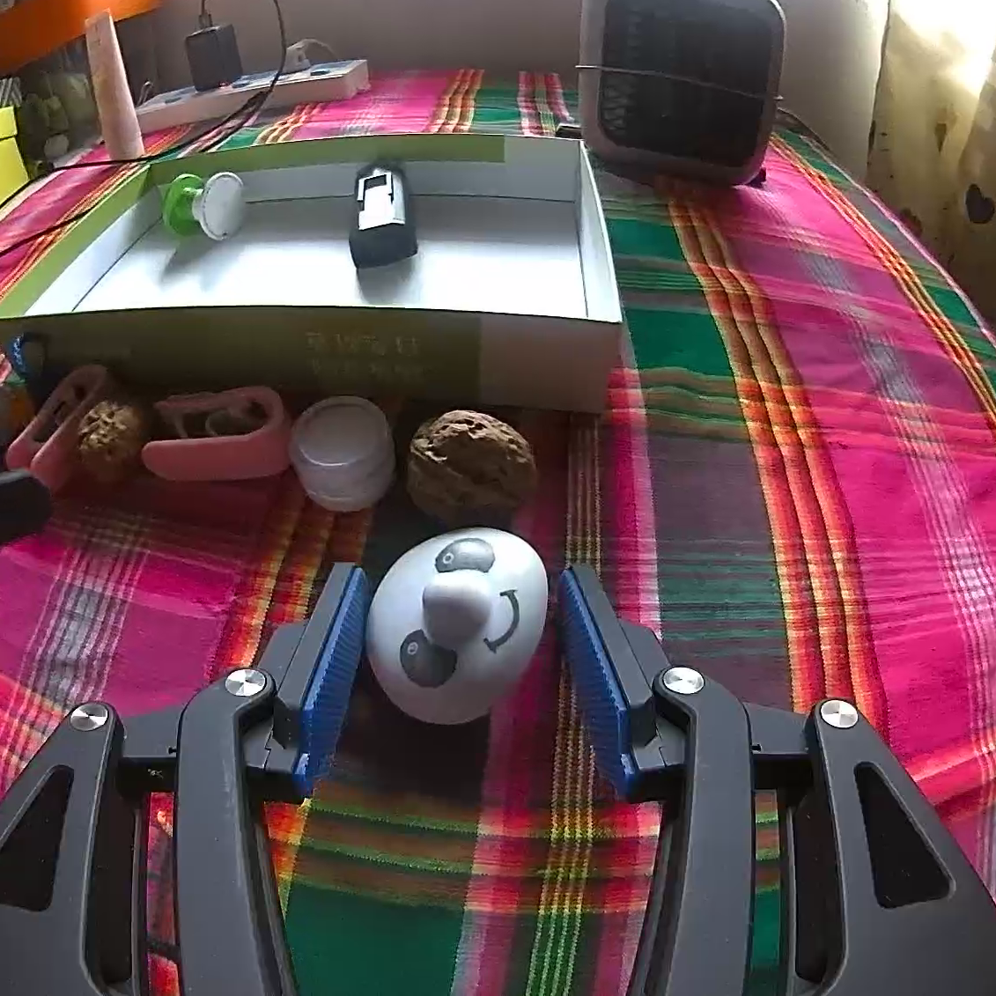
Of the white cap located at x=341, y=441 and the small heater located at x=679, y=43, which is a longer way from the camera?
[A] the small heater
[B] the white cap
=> A
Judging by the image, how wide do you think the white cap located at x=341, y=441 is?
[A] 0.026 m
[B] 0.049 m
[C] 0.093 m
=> A
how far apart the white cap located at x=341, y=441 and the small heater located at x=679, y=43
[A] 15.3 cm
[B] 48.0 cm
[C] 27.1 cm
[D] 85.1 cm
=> C
